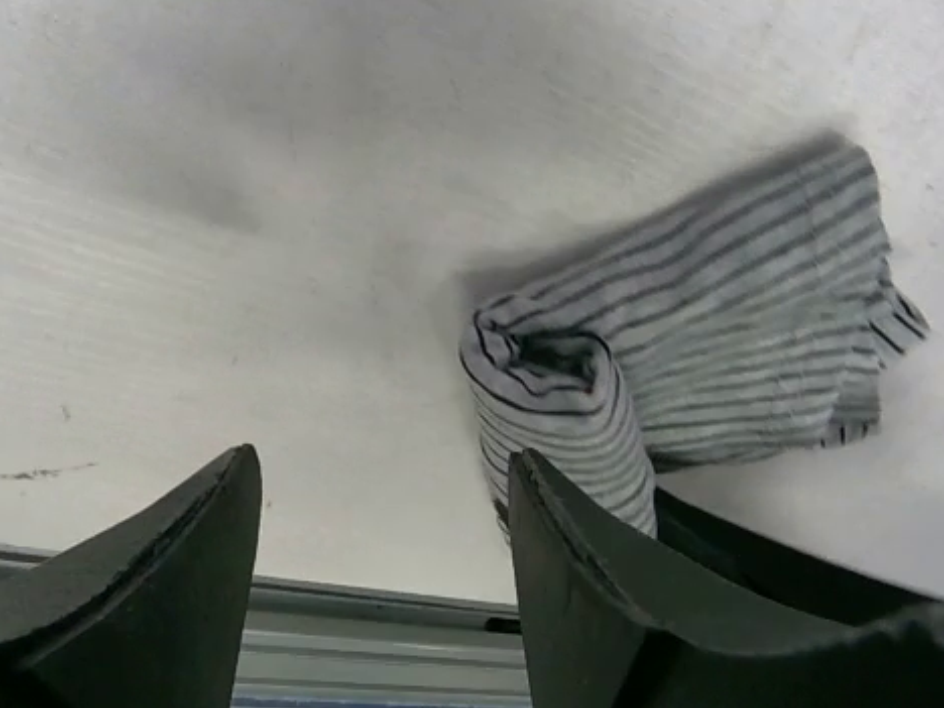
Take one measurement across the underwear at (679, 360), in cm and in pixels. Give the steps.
Physical span ≈ 12.3 cm
Edge pixels: (482, 454), (889, 262)
Apparent span = √((889 − 482)² + (454 − 262)²) = 450 px
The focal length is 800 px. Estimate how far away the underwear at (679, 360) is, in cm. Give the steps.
Depth = focal length × physical span ÷ apparent span = 800 × 12.3 ÷ 450 = 21.9 cm
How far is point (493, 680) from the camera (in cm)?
39.8
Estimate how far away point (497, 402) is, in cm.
21.0
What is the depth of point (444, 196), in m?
0.19
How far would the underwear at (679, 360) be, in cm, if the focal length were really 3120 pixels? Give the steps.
Depth = focal length × physical span ÷ apparent span = 3120 × 12.3 ÷ 450 = 85.3 cm
